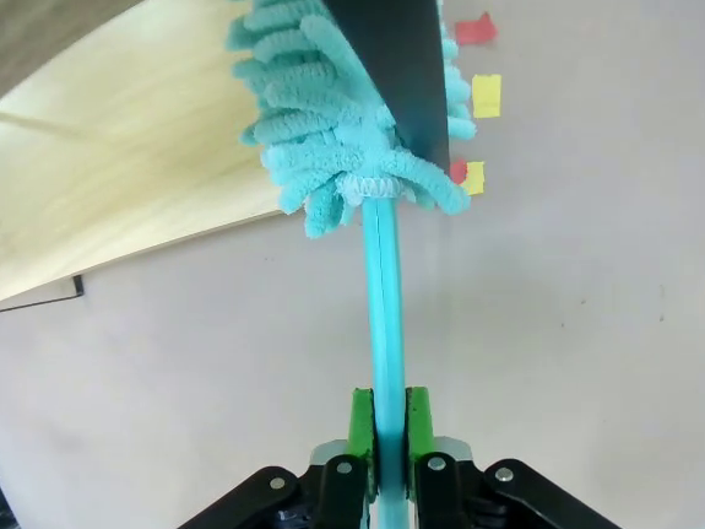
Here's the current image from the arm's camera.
Estimate depth: the surface at (472, 220). In cm, please. A rough figure will do. Format: JSON
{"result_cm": 34}
Estimate depth: the handle seen at (386, 336). In cm, please. A rough figure will do. Format: JSON
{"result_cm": 13}
Estimate depth: the surface at (218, 107). In cm, please. A rough figure will do. Format: JSON
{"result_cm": 21}
Estimate depth: the surface at (125, 367). In cm, please. A rough figure will do. Format: JSON
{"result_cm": 43}
Estimate depth: the surface at (568, 69). In cm, please. A rough figure will do. Format: JSON
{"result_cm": 31}
Estimate depth: the surface at (608, 278). In cm, please. A rough figure will do. Format: JSON
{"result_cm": 32}
